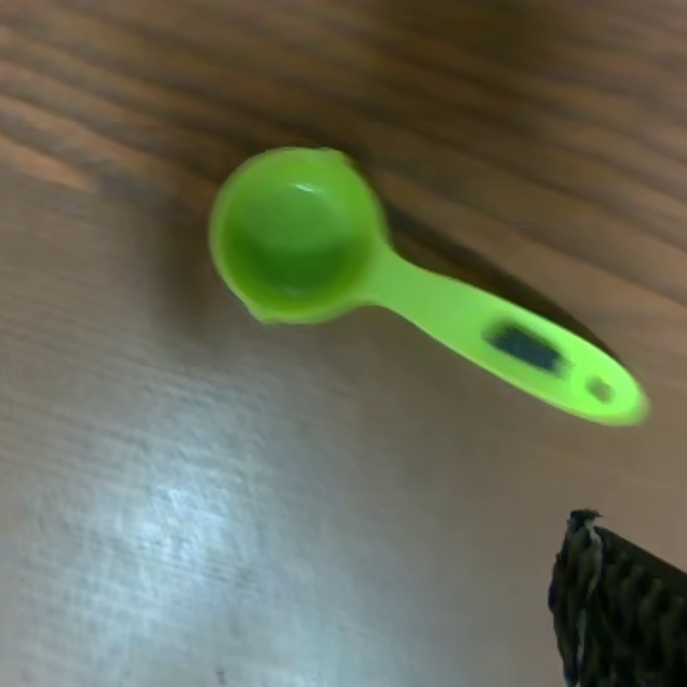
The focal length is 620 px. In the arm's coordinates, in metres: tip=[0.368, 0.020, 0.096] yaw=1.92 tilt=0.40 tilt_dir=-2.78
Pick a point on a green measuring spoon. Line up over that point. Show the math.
Green measuring spoon: at (310, 264)
Going straight down, the gripper lands at: (267, 430)
Error right in the image: about 0.012 m
Error up in the image: about 0.052 m
Image right, in the arm's axes = (cos(yaw), sin(yaw)) = (cos(1.92), sin(1.92)) = (-0.342, 0.940)
Image up, in the arm's axes = (-sin(yaw), cos(yaw)) = (-0.940, -0.342)
Move = error right * image right + error up * image up = 0.012 * (-0.342, 0.940) + 0.052 * (-0.940, -0.342) = (-0.053, -0.007) m
Target = tip + move = (0.368, 0.020) + (-0.053, -0.007) = (0.315, 0.013) m
Length of the move = sqrt((-0.053)^2 + (-0.007)^2) = 0.053 m
Lined up to begin with (within 0.02 m)? 0.053 >= 0.02, so no
